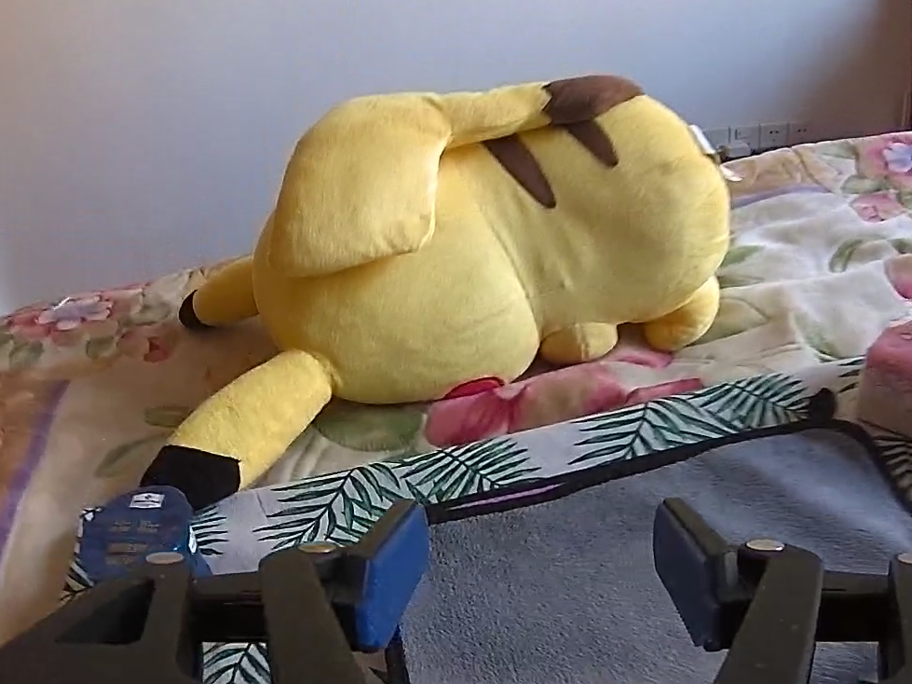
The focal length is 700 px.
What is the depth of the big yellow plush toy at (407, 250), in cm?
52.2
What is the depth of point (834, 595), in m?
0.094
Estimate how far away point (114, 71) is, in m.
1.189
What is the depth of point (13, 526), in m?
0.389
